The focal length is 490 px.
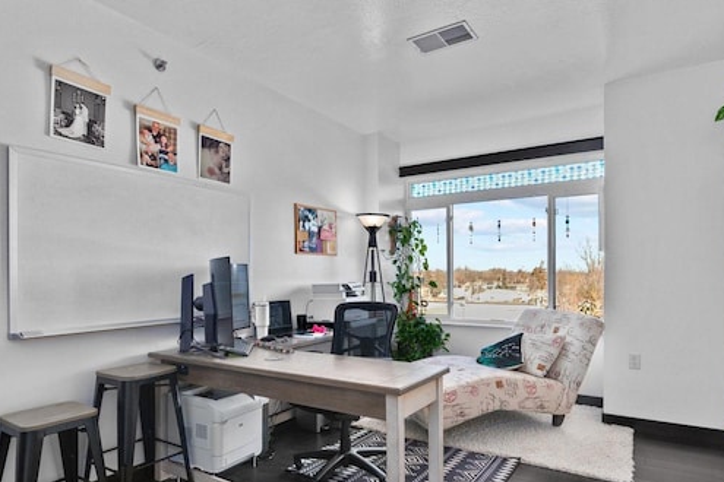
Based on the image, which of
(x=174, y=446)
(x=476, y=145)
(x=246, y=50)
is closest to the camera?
(x=174, y=446)

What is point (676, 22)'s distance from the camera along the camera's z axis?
9.66 ft

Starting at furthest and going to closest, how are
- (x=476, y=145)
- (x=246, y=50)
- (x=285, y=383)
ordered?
(x=476, y=145), (x=246, y=50), (x=285, y=383)

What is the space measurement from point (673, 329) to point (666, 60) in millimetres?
1903

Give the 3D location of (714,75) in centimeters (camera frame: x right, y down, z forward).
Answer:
(247, -116, 348)

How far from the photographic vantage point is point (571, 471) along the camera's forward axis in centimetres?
284

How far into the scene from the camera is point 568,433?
138 inches

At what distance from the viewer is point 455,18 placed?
290 centimetres

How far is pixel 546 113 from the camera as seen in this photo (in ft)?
14.9

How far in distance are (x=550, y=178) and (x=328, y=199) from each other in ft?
7.17

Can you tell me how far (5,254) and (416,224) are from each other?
3774 millimetres

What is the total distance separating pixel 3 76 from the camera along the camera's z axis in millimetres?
2312

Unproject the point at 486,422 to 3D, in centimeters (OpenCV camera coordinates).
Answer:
(97, 143, 373)

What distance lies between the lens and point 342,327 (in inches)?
122

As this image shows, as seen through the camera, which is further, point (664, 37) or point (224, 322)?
point (664, 37)

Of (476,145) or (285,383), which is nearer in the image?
(285,383)

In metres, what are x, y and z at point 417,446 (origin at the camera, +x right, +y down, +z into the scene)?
(0.38, 1.42, 3.28)

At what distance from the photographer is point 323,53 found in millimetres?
3349

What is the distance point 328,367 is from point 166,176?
1603 mm

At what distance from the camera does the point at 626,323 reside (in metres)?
3.67

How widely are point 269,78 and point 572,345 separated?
3093mm

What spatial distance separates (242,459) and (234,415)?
295mm

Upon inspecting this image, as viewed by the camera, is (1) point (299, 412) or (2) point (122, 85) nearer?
(2) point (122, 85)
